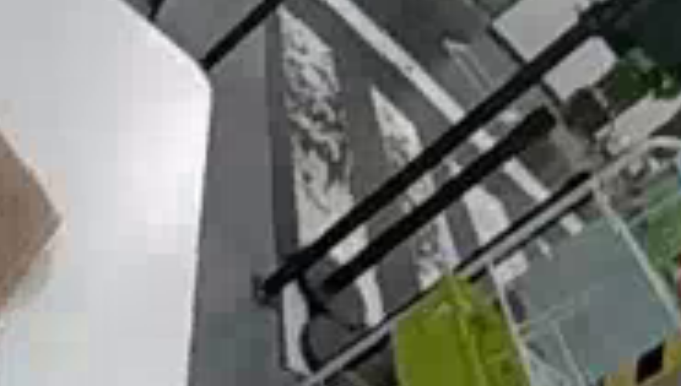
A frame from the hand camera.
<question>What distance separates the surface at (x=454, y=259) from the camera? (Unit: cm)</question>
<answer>About 379.3 cm.</answer>
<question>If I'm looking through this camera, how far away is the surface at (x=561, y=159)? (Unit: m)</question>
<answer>Close to 7.707 m.</answer>
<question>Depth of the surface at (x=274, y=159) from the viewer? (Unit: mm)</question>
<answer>That's 2916 mm.</answer>
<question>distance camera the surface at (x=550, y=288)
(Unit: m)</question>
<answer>Roughly 2.543 m from the viewpoint.</answer>
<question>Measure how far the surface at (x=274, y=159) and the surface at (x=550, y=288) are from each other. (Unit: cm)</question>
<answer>Best guess: 105.5 cm.</answer>
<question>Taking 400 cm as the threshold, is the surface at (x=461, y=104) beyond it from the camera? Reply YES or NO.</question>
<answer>YES</answer>
